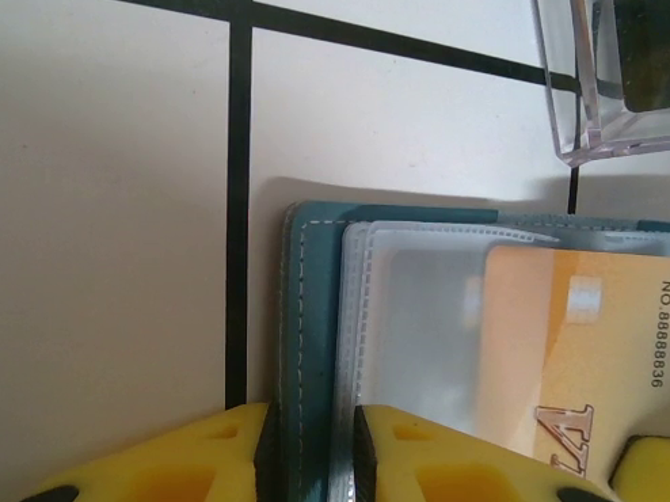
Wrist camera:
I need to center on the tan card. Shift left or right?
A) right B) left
A) right
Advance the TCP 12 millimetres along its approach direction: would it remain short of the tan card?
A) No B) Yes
B) Yes
